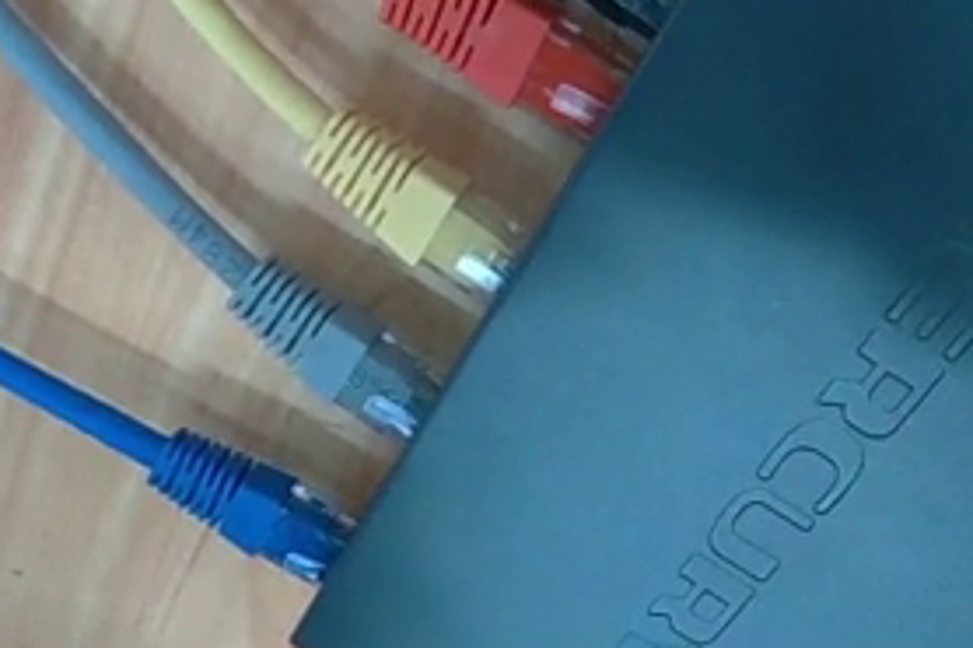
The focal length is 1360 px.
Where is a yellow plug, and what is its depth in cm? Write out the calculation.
Location: (411, 201)
Edge pixels: (324, 132), (502, 274)
Apparent size = √((502 − 324)² + (274 − 132)²) = 228 px
Physical size ≈ 3.2 cm
Distance = focal length × physical size / apparent size = 1360 × 3.2 / 228 = 19.1 cm
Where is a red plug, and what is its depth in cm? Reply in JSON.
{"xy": [481, 26], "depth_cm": 17.7}
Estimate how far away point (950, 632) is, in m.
0.197
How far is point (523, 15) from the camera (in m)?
0.175
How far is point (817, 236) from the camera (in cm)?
17.2
